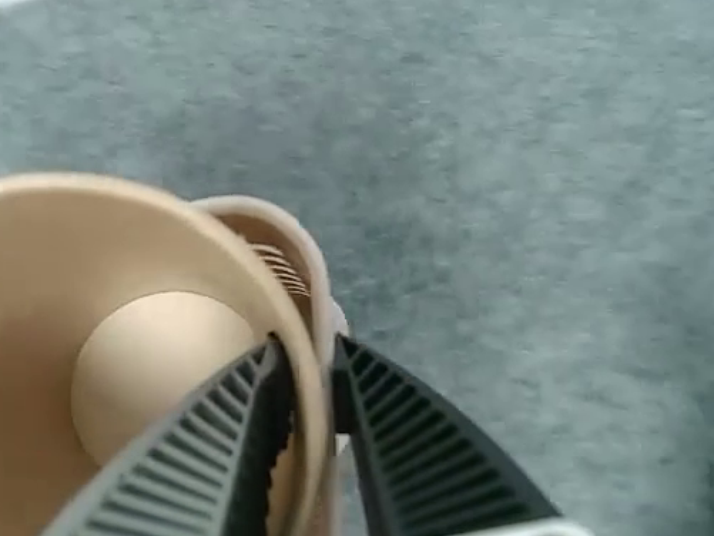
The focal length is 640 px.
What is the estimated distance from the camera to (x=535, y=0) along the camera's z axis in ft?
1.044

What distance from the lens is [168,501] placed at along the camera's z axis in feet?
0.289

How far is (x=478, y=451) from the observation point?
95 mm

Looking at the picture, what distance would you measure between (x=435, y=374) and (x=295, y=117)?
13.4cm

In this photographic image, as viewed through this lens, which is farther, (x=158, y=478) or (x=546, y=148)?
(x=546, y=148)

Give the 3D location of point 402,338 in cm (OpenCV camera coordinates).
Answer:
(2.0, 3.1, 27.8)

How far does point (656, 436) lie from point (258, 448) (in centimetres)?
22.6

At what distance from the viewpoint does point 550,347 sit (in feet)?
0.920

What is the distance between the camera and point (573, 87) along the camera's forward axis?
0.309 m

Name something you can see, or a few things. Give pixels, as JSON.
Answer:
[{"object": "cup", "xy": [141, 359]}]

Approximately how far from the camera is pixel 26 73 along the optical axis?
12.07 inches

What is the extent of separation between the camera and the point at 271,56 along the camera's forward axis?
1.015 ft

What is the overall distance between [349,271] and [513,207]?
8.1 centimetres

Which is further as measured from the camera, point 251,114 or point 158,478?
point 251,114

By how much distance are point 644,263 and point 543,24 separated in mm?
125

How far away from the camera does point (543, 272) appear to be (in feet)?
0.943

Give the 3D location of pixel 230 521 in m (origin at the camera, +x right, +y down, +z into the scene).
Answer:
(-0.017, 0.034, 0.087)
